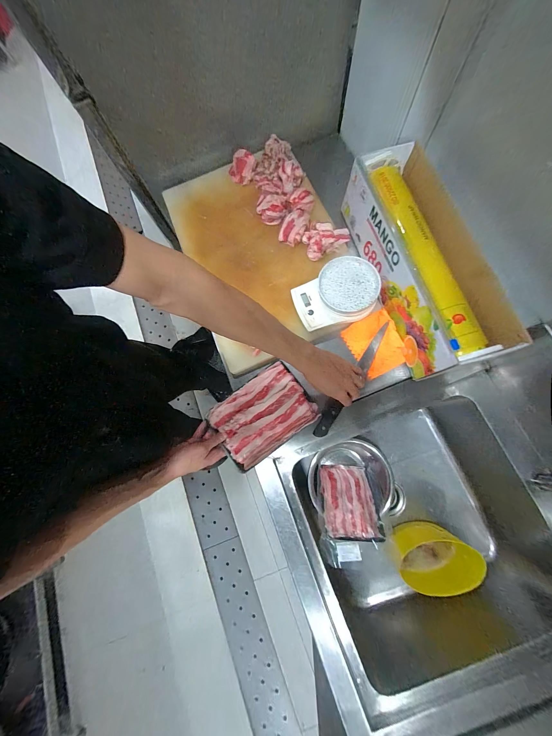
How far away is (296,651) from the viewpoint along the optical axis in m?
1.093

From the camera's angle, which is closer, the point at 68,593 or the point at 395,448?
the point at 395,448

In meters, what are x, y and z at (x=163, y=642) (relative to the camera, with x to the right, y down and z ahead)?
(-0.524, 1.281, 1.140)

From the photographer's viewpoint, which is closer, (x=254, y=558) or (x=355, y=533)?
(x=355, y=533)

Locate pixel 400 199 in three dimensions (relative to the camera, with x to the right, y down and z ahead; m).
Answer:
(0.271, -0.366, 0.530)

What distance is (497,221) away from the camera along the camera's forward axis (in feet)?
2.674

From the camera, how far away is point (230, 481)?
4.194 ft

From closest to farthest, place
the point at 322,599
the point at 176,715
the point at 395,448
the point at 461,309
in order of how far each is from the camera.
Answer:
1. the point at 461,309
2. the point at 322,599
3. the point at 395,448
4. the point at 176,715

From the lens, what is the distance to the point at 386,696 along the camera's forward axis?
1.648 feet

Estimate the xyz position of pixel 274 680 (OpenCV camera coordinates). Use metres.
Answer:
(-0.008, 1.395, 1.089)

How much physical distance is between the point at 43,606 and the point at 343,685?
142.7 cm

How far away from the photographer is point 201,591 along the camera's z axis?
3.925 ft

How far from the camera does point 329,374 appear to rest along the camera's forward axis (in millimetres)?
459

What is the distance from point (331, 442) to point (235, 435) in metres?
0.243

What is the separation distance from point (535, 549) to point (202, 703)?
5.135ft

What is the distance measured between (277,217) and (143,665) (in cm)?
191.4

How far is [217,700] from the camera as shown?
3.727 feet

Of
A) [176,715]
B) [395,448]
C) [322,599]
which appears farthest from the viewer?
[176,715]

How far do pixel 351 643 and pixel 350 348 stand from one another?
674 mm

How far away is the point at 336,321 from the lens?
1.850ft

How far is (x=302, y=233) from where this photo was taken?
619 mm

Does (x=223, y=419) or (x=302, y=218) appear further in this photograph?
(x=302, y=218)

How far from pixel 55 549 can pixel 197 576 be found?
3.788 ft
